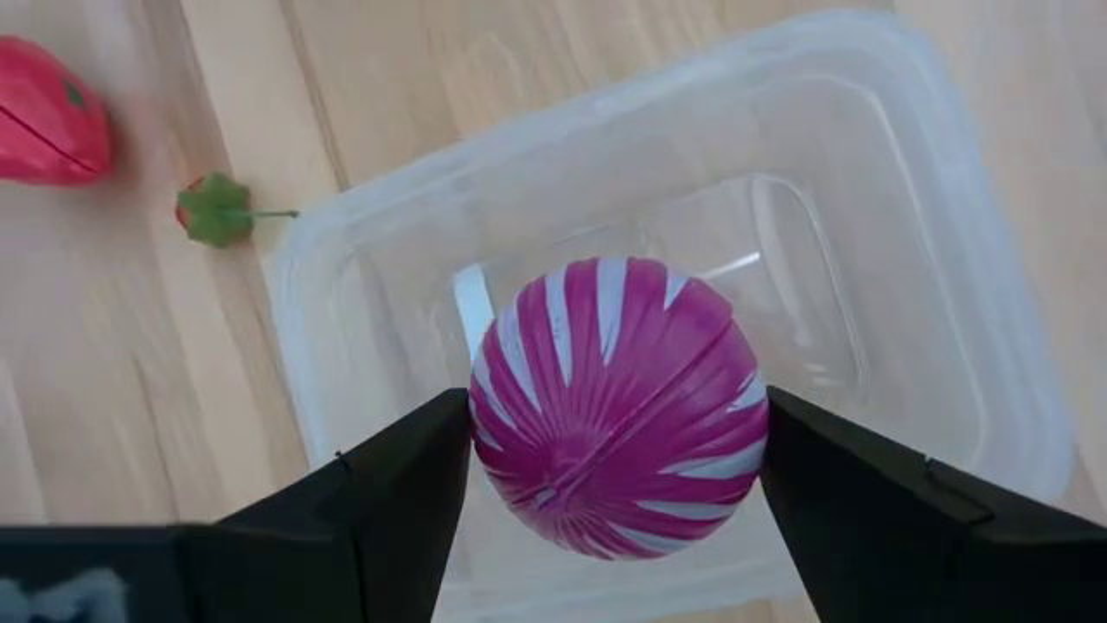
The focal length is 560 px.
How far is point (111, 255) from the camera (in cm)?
23.7
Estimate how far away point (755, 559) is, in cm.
17.4
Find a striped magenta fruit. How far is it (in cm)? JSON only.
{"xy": [620, 405], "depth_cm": 8.6}
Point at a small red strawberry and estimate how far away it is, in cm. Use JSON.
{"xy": [217, 217], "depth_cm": 20.5}
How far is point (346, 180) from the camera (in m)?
0.210
